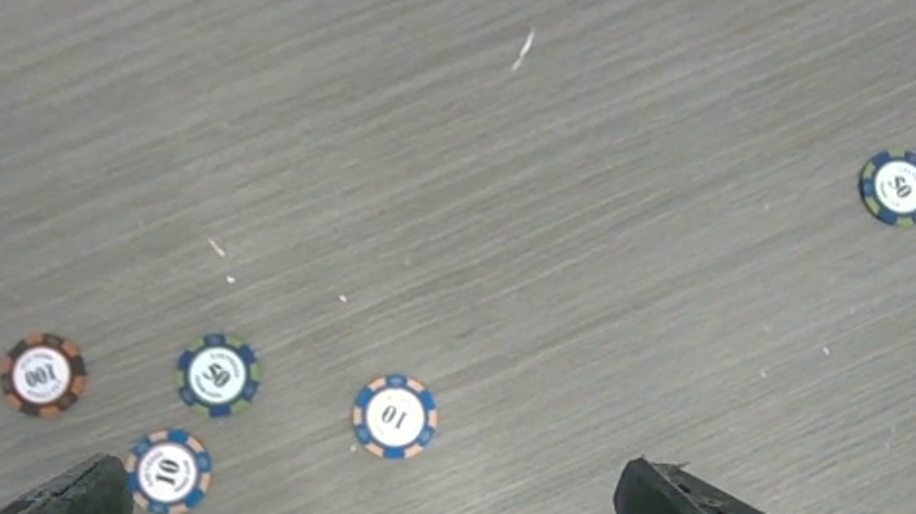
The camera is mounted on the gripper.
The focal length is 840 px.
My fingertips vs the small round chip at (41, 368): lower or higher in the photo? Lower
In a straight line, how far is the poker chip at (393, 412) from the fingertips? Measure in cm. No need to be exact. Approximately 25 cm
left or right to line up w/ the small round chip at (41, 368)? Left
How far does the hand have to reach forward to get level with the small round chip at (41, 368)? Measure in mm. Approximately 179 mm
